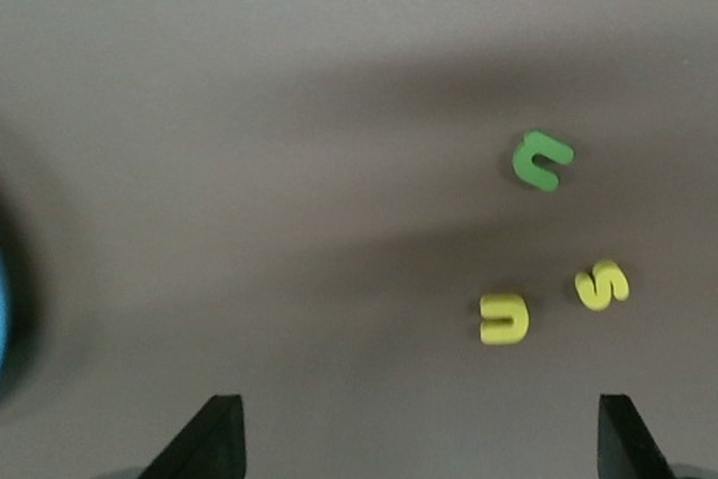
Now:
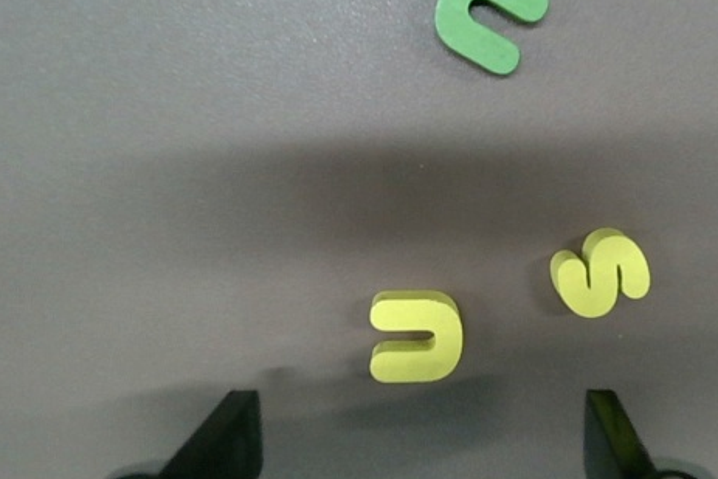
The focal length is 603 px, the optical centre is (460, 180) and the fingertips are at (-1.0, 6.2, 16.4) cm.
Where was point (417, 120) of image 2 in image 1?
[501, 208]
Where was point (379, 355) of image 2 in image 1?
[484, 330]
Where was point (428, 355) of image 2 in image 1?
[510, 330]
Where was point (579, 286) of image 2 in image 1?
[590, 293]
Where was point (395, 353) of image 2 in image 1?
[493, 329]
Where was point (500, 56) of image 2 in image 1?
[548, 183]
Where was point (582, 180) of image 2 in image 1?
[592, 234]
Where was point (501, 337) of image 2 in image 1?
[548, 318]
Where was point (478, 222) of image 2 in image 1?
[536, 259]
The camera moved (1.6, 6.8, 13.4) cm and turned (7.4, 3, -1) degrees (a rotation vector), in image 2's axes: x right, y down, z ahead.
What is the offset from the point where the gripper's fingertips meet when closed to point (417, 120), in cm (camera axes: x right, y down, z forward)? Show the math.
In image 1: (501, 208)
Lens distortion: small
Corrected for the turn = (501, 208) rotated by (-7.4, -3, 1) degrees = (469, 287)
Parallax in y = 287 - 120 = 167 px
Pixels from centre = 287 - 180 = 107 px
Depth = (focal length · move down - pixels from centre · move ahead) / parallax = (603 · 6.8 - 107 · 13.4) / 167 = (4100.4 - 1433.8) / 167 = 2666.6 / 167 = 16.0 cm
Right of the camera = (x - centre x) · depth / focal length = (417 - 460) · 16.0 / 603 = -1.1 cm
Down from the camera = (y - centre y) · depth / focal length = (120 - 180) · 16.0 / 603 = -1.6 cm
From the fingertips = (right, down, depth) - fingertips = (-1.1, -1.6, 16.0) - (-1.0, 6.2, 16.4) = (-0.1, -7.8, -0.4) cm
Between the fingers? no
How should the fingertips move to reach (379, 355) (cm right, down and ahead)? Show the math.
In image 1: (484, 330)
Lens distortion: small
Corrected for the turn = (484, 330) rotated by (-7.4, -3, 1) degrees = (449, 416)
Parallax in x = 449 - 379 = 70 px
Pixels from centre = 449 - 460 = -11 px
Depth = (focal length · move right - pixels from centre · move ahead) / parallax = (603 · 1.6 - (-11) · 13.4) / 70 = (964.8 - (-147.4)) / 70 = 1112.2 / 70 = 15.9 cm
Right of the camera = (x - centre x) · depth / focal length = (379 - 460) · 15.9 / 603 = -2.1 cm
Down from the camera = (y - centre y) · depth / focal length = (355 - 180) · 15.9 / 603 = 4.6 cm
From the fingertips = (right, down, depth) - fingertips = (-2.1, 4.6, 15.9) - (-1.0, 6.2, 16.4) = (-1.1, -1.6, -0.5) cm
Between the fingers? maybe
